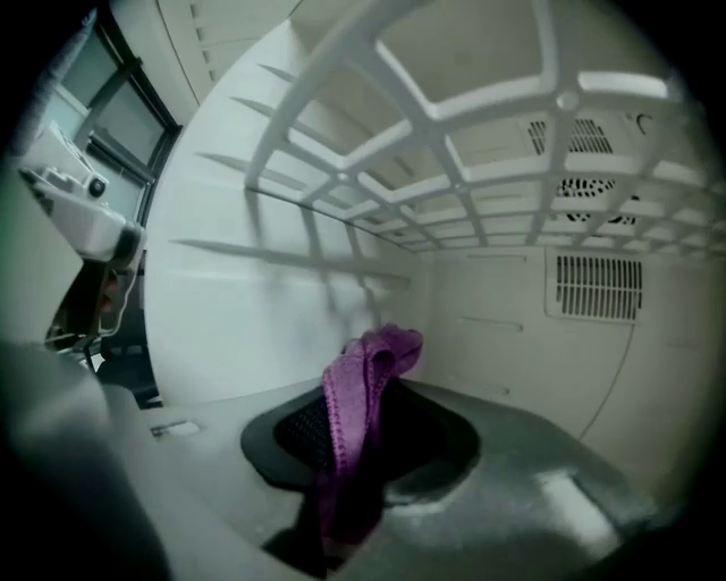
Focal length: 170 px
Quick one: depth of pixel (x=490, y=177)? 5 cm
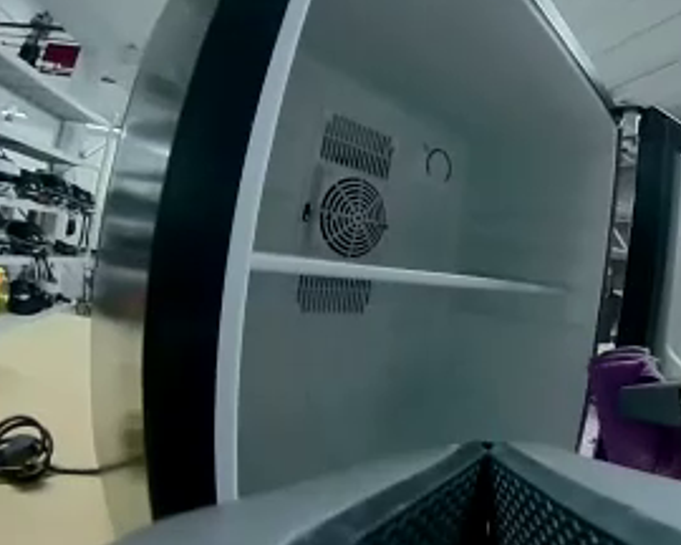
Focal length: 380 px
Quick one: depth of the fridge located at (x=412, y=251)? 45 cm
